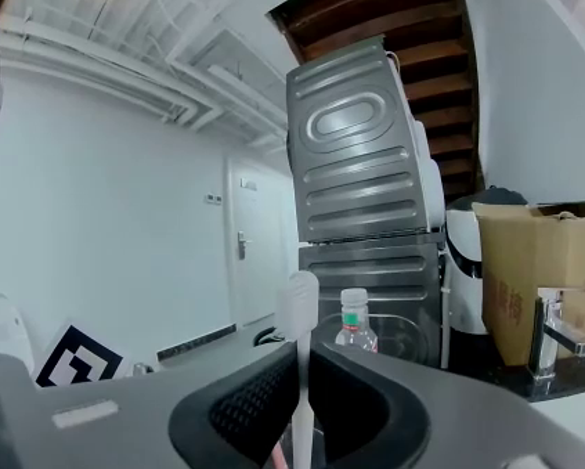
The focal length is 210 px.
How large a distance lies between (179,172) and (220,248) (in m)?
0.90

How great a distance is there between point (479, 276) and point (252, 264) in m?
2.27

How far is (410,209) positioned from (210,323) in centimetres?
210.1

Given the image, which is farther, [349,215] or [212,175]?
[212,175]

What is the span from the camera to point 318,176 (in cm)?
77.1

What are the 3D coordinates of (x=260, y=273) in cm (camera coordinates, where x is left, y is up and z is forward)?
(41.5, -50.2, 267.1)

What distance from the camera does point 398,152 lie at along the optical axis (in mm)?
612

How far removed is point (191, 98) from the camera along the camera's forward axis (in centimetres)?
165.9

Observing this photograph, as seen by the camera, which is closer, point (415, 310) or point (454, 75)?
point (415, 310)

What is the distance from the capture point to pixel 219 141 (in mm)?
2322

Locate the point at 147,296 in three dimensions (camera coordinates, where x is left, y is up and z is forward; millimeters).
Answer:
(1230, -518, 1542)

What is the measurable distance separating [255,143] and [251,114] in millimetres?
537

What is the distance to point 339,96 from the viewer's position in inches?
28.63

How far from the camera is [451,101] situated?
50.48 inches

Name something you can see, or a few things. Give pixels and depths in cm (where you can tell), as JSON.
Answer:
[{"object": "cardboard box", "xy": [582, 273]}, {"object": "tap", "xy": [548, 342]}, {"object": "white toothbrush", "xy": [302, 311]}, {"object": "plastic bottle", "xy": [354, 320], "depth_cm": 28.7}]

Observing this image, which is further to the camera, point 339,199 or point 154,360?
point 154,360

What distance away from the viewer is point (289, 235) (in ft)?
10.75

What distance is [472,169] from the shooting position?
1608 millimetres
